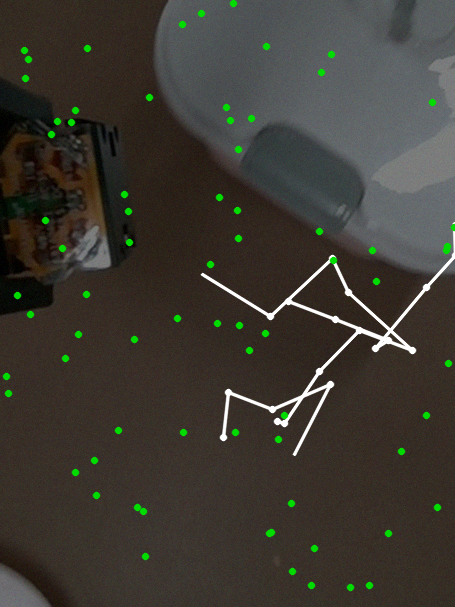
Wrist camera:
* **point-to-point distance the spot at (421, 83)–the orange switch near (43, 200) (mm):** 265
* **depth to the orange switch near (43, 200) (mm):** 139
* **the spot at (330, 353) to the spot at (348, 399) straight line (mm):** 36
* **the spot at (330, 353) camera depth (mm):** 482
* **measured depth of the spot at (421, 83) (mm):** 337
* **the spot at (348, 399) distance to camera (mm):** 480
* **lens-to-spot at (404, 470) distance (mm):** 477
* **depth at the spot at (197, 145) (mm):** 491
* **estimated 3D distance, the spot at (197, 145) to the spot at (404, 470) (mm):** 291
